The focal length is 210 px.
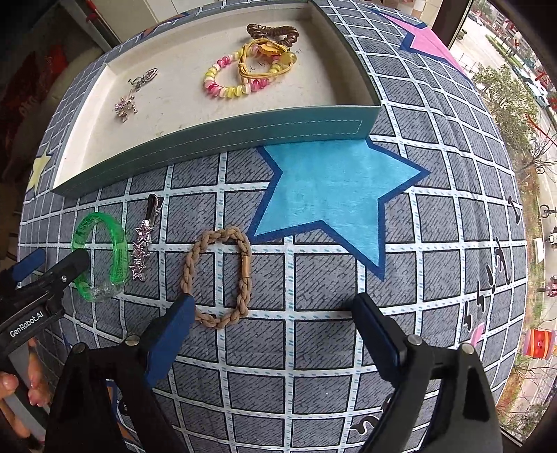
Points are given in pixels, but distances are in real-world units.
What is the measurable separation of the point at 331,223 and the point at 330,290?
40 mm

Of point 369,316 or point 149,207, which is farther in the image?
point 149,207

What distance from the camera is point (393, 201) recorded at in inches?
4.80

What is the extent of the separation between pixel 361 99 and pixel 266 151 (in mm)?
78

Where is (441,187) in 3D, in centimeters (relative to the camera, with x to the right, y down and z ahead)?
(12.5, -3.7, 11.9)

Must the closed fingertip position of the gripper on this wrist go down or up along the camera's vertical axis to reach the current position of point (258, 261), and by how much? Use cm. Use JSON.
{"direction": "up", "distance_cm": 2.3}

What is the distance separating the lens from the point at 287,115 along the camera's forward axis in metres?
0.104

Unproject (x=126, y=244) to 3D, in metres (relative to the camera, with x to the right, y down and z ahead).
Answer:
(-0.111, 0.005, 0.136)

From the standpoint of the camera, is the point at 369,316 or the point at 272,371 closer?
the point at 369,316

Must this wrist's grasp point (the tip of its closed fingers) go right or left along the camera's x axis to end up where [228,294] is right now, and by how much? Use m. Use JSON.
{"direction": "left", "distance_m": 0.028}

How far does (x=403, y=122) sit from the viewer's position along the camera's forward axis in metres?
0.129

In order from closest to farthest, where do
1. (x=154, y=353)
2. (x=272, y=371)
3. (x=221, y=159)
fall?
(x=154, y=353) → (x=272, y=371) → (x=221, y=159)

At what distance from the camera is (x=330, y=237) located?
0.405ft

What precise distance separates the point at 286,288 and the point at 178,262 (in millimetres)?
72

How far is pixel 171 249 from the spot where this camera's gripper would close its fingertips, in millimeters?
75

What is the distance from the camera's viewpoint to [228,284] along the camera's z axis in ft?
0.412

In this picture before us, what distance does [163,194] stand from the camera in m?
0.140

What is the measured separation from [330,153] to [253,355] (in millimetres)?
139

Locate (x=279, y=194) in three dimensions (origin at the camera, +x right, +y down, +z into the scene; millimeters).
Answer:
(4, -26, 130)

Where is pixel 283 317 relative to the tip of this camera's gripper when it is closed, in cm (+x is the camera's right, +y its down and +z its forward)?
(0.5, 1.0, -0.9)

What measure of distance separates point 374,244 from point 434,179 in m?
0.074

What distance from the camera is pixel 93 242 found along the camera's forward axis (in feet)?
0.470

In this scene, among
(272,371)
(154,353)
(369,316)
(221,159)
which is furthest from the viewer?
(221,159)

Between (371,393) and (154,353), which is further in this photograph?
(371,393)

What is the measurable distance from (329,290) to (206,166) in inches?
4.48

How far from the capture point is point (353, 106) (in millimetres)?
95

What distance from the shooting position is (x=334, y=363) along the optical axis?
112mm
